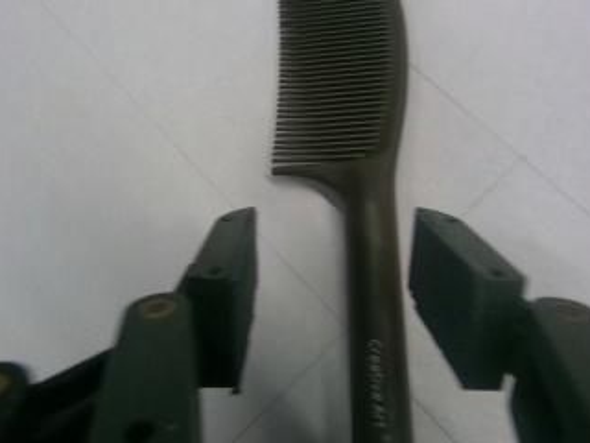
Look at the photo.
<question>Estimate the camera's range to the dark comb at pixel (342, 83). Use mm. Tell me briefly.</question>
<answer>157mm from the camera.</answer>
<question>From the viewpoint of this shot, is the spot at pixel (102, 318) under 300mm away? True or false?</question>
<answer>True.</answer>
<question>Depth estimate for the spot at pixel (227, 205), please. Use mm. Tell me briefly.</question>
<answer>Roughly 156mm.</answer>
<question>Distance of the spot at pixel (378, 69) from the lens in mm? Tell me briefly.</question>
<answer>That's 156mm.</answer>
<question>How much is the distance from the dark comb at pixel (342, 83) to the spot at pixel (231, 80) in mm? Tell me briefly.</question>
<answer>I'd say 46mm.</answer>
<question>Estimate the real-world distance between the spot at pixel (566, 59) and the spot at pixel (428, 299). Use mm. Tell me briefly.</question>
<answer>They're about 132mm apart.</answer>
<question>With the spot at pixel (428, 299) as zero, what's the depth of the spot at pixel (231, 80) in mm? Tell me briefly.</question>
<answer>Around 77mm, I think.</answer>
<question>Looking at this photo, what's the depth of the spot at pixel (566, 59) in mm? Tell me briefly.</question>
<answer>The spot at pixel (566, 59) sits about 158mm away.</answer>
